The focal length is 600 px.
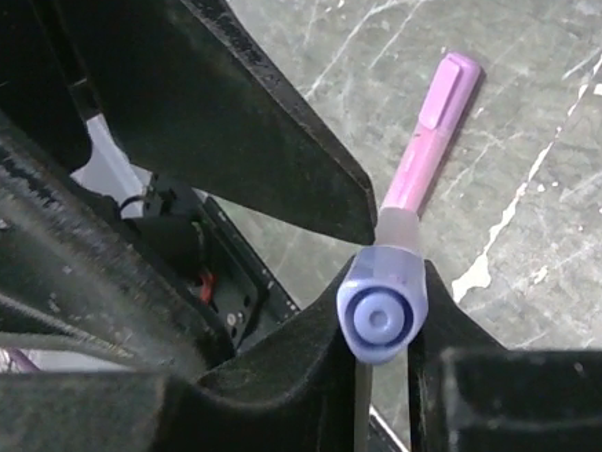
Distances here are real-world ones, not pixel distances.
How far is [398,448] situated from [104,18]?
34.4 centimetres

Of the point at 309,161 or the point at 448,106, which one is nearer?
the point at 309,161

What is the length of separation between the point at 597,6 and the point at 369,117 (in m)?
0.166

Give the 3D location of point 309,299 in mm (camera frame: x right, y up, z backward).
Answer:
(8, -55, -461)

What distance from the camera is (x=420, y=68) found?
361mm

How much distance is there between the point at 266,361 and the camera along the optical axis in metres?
0.088

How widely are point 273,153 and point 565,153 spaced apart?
225mm

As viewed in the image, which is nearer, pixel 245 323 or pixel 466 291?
pixel 466 291

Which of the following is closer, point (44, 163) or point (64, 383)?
point (64, 383)

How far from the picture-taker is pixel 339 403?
97mm

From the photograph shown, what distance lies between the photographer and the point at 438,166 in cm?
35.4

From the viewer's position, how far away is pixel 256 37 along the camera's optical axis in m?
0.491

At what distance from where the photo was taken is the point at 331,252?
1.430ft

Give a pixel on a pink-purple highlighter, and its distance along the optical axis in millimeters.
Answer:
(436, 132), 338 millimeters

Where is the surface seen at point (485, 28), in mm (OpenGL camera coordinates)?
(104, 113, -322)

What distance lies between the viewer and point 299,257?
1.526 feet

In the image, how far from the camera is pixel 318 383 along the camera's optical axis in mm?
82

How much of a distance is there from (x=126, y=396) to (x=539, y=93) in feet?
0.996
